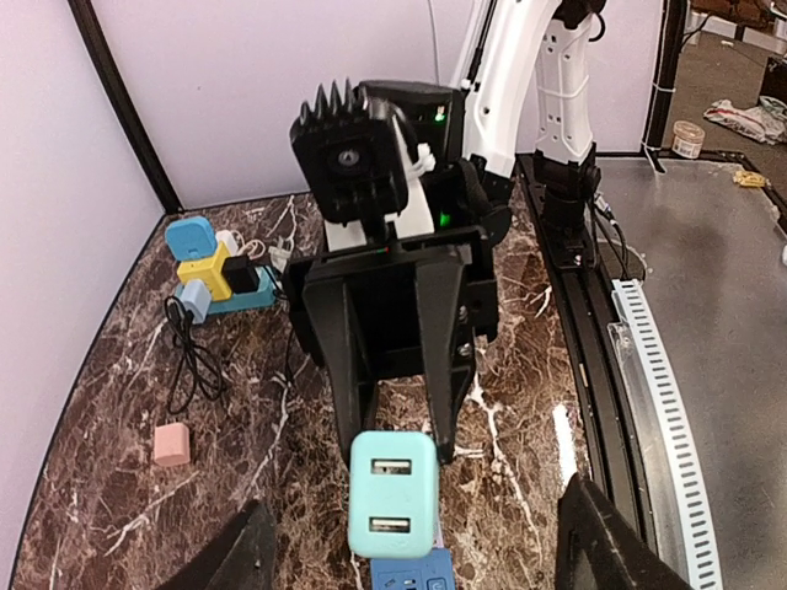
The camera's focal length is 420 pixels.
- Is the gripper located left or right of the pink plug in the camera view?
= right
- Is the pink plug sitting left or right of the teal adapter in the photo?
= left
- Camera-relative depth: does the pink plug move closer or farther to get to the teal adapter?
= closer
